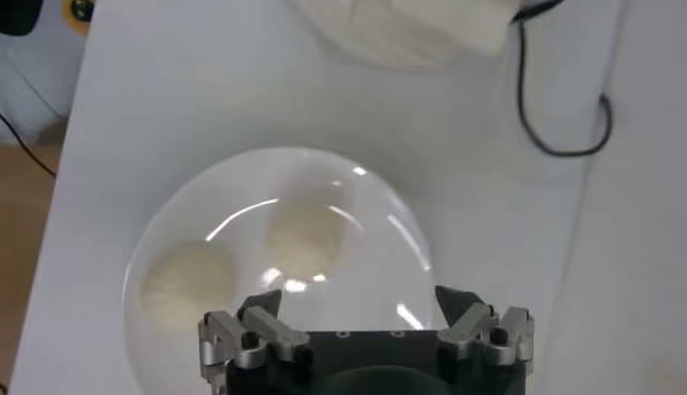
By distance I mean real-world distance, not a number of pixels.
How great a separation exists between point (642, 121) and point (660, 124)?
0.02 metres

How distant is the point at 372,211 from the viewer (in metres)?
0.41

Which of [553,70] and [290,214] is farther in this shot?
[553,70]

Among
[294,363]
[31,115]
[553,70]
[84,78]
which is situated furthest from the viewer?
[31,115]

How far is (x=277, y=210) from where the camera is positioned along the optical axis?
38.4 centimetres

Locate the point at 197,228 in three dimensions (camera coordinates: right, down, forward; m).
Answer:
(-0.139, 0.029, 0.357)

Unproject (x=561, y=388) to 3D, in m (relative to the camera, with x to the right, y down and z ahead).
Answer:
(0.288, 0.252, 0.485)

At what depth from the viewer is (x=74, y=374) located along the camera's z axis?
34.0 centimetres

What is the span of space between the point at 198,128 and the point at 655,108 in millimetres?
535

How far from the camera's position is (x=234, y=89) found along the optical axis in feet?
1.24

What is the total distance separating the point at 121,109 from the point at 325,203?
0.21 m

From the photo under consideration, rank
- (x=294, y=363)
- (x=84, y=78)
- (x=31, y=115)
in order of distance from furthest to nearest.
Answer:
(x=31, y=115) > (x=84, y=78) > (x=294, y=363)

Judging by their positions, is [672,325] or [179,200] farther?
[672,325]

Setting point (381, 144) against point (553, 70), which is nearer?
point (381, 144)

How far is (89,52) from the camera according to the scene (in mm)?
340

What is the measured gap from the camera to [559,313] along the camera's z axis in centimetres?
50.4

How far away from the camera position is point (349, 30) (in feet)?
1.32

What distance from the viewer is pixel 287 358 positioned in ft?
0.48

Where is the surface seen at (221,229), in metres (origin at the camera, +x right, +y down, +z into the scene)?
(-0.119, 0.031, 0.368)

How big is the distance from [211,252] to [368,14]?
292 mm

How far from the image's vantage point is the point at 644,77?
19.24 inches

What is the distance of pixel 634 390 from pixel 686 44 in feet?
1.34

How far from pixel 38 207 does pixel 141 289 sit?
0.91 metres
